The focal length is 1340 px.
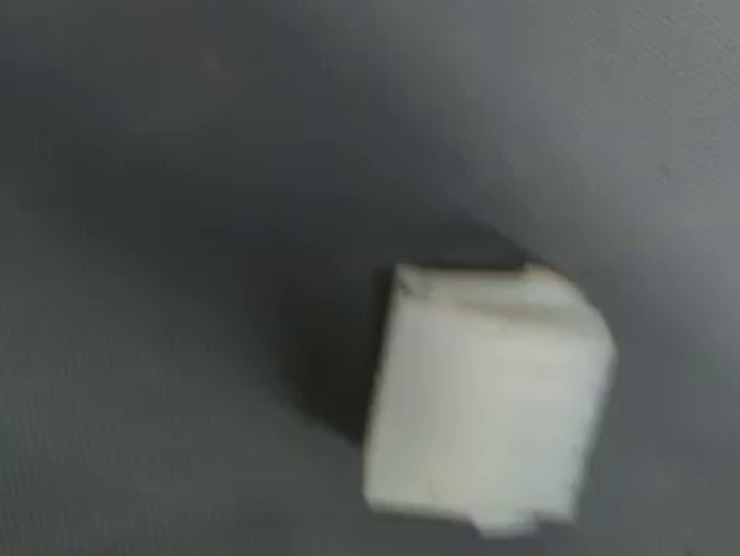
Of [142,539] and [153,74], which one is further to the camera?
[142,539]

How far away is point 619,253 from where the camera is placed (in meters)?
0.151

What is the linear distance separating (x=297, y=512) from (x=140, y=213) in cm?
4.2

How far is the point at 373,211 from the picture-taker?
15.0 cm

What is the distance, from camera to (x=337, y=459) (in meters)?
0.161

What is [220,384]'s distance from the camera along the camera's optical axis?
0.516 ft

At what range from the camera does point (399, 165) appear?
148 millimetres

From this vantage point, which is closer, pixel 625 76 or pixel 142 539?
pixel 625 76

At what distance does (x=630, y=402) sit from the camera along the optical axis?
0.158 meters

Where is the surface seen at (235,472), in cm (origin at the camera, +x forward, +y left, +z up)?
(16.2, 1.6, -2.3)

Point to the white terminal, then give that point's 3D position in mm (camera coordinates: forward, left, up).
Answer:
(484,395), at (147, -13, -13)

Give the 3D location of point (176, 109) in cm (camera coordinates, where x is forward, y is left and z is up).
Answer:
(14.5, 2.0, 1.8)

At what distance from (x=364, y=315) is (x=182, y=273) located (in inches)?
0.82

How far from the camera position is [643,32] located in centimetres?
14.2

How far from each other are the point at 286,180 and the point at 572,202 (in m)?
0.032

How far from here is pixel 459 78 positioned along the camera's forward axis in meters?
0.144
